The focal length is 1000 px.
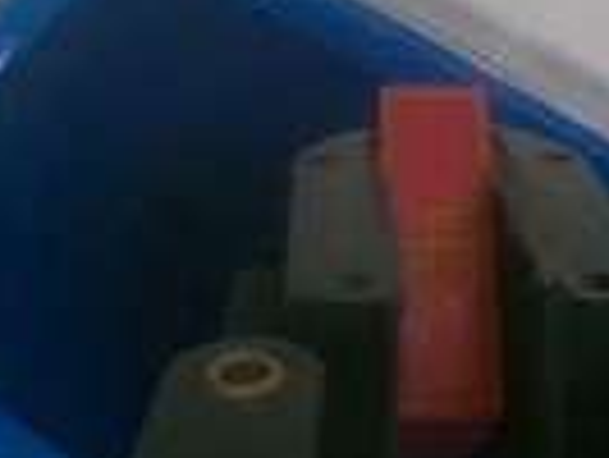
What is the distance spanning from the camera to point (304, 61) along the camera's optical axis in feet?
0.471

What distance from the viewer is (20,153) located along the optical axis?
0.454 feet

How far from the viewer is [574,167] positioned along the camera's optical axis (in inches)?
3.77

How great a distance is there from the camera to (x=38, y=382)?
0.420 feet

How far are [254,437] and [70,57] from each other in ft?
0.302

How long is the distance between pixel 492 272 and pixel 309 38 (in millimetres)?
63

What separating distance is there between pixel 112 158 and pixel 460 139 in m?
0.056

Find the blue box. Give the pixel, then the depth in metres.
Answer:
[66, 180], 0.137 metres

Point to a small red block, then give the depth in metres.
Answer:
(437, 267), 0.094 metres

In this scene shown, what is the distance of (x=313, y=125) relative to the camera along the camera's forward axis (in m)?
0.141

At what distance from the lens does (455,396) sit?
0.296ft

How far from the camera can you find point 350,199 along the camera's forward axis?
93 mm

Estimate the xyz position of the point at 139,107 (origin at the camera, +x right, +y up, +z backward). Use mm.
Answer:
(-23, 17, -141)

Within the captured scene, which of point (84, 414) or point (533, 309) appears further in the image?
point (84, 414)

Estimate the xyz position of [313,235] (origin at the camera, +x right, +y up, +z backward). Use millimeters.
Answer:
(1, 0, -86)

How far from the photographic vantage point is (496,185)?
0.095 meters

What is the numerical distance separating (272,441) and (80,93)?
0.088 meters
